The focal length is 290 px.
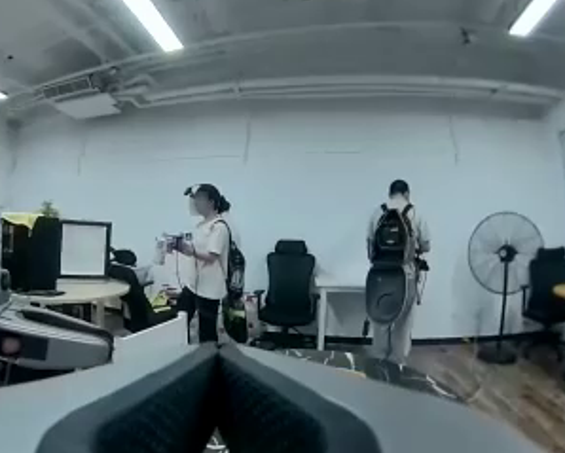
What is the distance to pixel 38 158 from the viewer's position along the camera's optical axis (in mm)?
3585

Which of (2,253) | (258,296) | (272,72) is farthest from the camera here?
(272,72)

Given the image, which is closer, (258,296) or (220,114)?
(258,296)

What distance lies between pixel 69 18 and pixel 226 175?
2.48 metres

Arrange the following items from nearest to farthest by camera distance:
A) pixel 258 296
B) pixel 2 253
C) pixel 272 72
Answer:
1. pixel 2 253
2. pixel 258 296
3. pixel 272 72

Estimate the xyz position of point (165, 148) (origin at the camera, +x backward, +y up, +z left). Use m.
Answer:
(-3.390, 1.009, 1.479)

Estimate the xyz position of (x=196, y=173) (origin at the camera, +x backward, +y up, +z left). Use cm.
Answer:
(-334.0, 65.1, 103.9)

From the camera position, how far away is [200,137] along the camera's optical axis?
3.36 m

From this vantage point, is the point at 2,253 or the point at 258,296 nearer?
the point at 2,253

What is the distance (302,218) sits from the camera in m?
3.21

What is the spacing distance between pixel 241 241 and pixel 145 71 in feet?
7.84

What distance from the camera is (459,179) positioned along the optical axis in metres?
3.09

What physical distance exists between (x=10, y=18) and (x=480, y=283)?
5.75 metres

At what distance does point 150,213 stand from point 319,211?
2.07 m

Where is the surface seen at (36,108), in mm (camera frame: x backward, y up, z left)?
(-3459, 1991, 4041)

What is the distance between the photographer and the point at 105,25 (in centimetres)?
223.9

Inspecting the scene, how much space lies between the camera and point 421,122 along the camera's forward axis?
316.8 cm

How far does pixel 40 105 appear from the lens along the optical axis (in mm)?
3417

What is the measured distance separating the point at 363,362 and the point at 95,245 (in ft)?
6.33

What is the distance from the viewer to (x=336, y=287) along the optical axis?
2.59 m

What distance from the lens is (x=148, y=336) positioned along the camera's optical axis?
83.1cm

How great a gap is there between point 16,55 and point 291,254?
433.8cm
